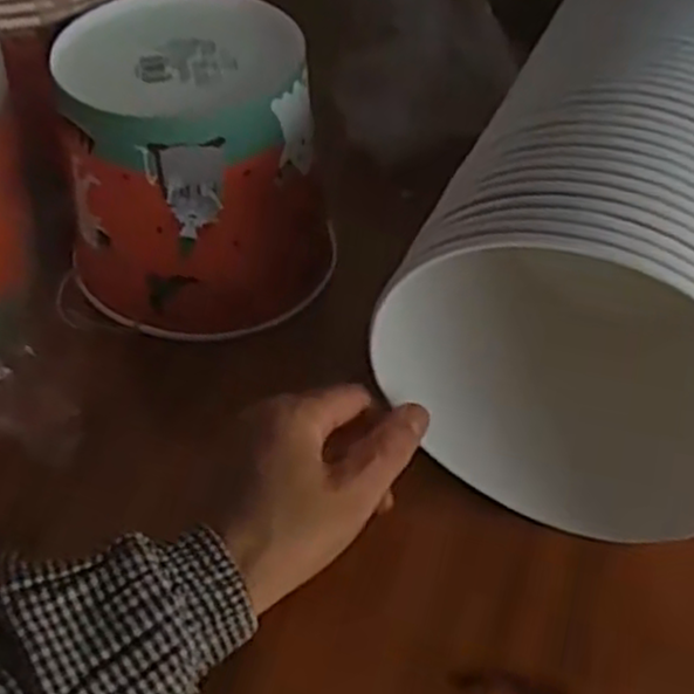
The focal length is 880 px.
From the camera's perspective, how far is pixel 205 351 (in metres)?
0.489

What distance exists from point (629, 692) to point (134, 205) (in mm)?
322

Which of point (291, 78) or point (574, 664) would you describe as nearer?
point (574, 664)

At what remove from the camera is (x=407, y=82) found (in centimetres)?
59.2

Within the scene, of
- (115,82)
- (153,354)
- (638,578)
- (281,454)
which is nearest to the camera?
(281,454)

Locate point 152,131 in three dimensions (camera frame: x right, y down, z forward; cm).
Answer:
(-9.2, -10.1, 41.5)

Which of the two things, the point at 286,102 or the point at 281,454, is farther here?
the point at 286,102

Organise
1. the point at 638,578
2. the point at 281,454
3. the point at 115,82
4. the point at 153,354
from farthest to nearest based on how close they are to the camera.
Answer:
the point at 153,354 > the point at 115,82 > the point at 638,578 > the point at 281,454

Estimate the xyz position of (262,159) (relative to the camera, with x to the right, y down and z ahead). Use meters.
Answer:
(-0.043, -0.095, 0.446)

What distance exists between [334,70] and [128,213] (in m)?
0.214

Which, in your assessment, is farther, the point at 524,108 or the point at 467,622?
the point at 524,108

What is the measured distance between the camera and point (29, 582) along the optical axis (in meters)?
0.313

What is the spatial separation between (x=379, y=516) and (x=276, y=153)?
0.624 feet

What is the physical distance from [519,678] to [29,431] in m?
0.255

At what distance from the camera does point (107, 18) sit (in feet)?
1.559

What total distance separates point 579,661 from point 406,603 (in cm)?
7.5

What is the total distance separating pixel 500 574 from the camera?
39.1cm

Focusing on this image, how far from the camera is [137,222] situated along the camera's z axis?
0.456 m

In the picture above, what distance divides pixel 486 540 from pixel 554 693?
70 millimetres

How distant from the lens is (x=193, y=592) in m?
0.324

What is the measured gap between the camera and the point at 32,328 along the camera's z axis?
0.486 metres

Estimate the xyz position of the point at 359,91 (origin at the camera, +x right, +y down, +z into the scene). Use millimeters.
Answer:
(9, -171, 595)

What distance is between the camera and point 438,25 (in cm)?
59.5
